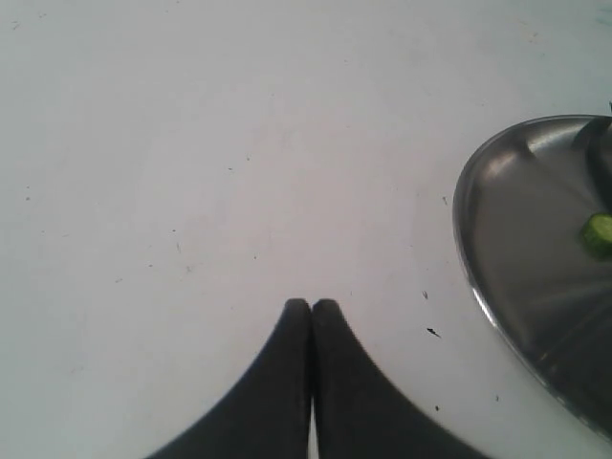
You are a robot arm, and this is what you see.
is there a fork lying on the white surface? no, there isn't
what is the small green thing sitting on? a round grey metal plate
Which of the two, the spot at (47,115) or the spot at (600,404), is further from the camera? the spot at (47,115)
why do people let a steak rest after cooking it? so it stays juicy
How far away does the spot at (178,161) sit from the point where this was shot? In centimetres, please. around 30.5 cm
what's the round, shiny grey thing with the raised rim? it's a metal plate or shallow pan, partly out of view.
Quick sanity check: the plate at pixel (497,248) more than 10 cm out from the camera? yes
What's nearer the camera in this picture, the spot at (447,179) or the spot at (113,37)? the spot at (447,179)
